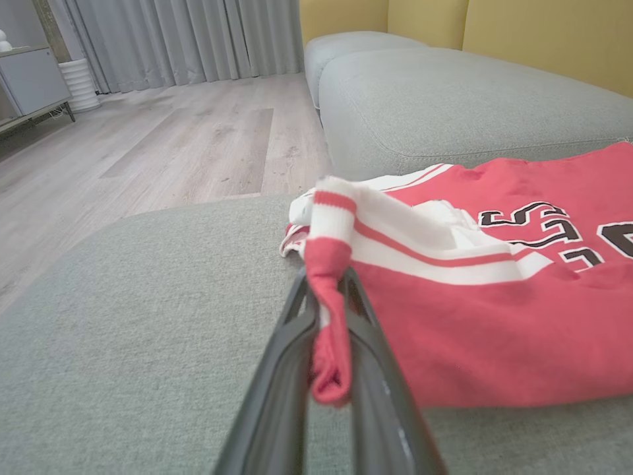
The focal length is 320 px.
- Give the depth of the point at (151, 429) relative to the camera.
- 0.136 meters.
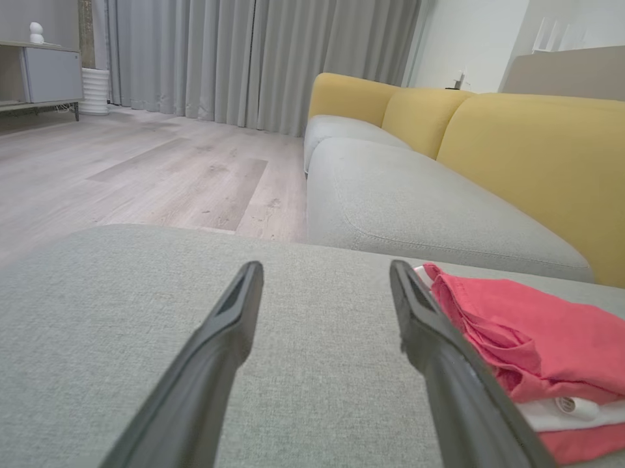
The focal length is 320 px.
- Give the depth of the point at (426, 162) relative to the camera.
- 1.233 meters.
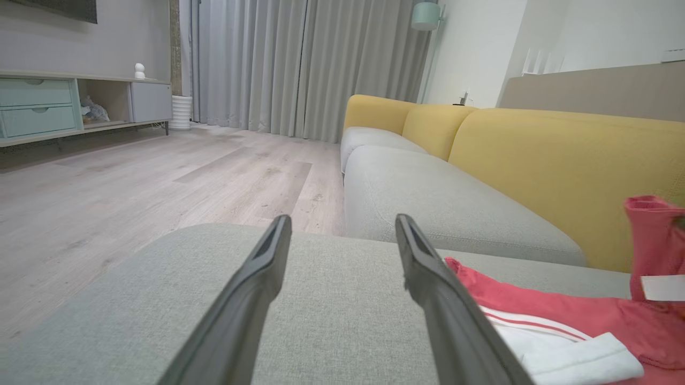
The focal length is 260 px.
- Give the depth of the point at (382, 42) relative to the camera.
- 3.193 meters.
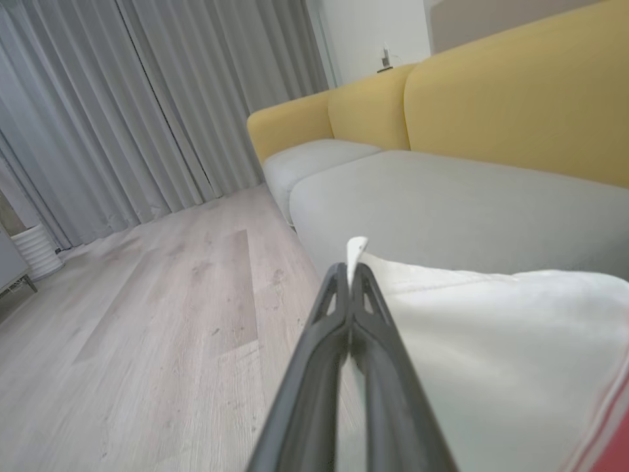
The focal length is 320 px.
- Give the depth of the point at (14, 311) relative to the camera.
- 1.992 meters.
